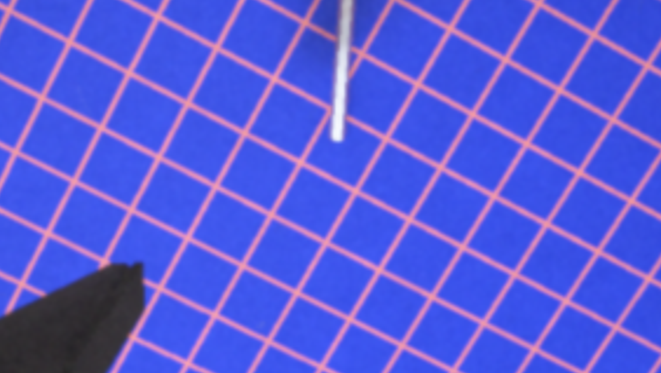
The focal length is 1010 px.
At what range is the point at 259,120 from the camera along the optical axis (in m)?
0.220

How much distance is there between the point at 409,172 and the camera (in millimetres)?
223

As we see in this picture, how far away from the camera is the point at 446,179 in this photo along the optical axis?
22.3 cm

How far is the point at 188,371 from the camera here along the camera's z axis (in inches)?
9.38

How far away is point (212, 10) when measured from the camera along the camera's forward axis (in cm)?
21.2

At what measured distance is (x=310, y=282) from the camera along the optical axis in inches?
9.10

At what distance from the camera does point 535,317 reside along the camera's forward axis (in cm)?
23.3

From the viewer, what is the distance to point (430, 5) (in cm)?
21.1
